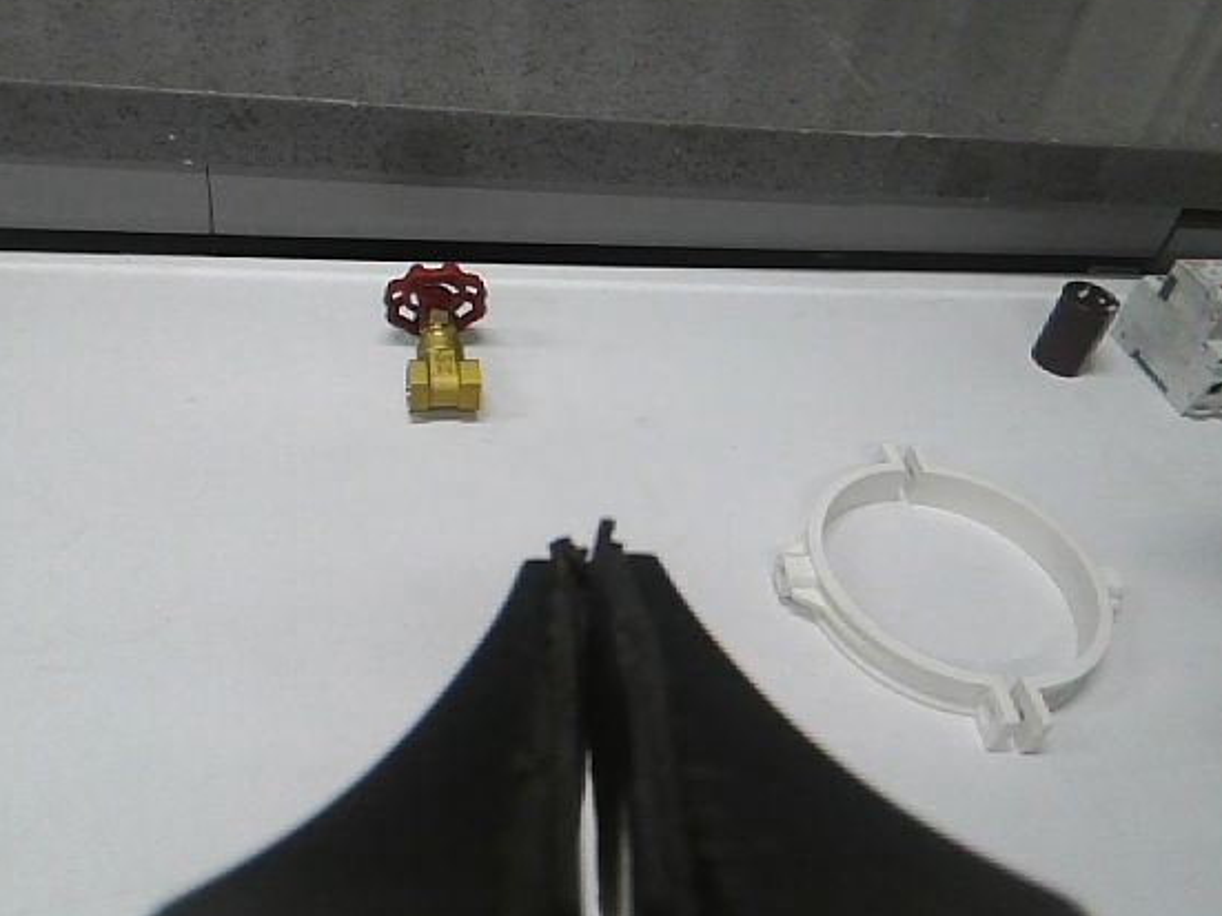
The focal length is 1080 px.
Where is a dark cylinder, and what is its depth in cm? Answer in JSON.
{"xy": [1085, 307], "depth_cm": 58.7}
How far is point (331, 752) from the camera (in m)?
0.381
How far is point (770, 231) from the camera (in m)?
0.652
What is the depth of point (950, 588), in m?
0.481
